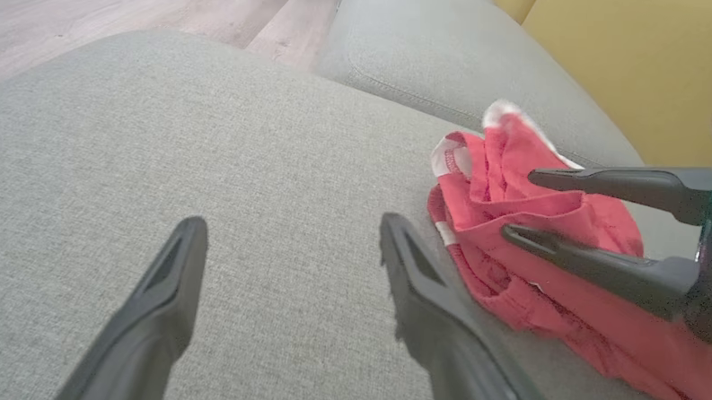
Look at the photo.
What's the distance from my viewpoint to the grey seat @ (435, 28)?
88.4 cm.

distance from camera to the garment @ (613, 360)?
26.2 cm.

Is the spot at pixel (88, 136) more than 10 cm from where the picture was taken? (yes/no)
Yes.

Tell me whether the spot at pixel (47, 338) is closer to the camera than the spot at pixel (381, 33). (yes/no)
Yes.

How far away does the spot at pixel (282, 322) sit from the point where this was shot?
21.8 cm.

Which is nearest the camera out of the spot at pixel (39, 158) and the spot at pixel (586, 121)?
The spot at pixel (39, 158).

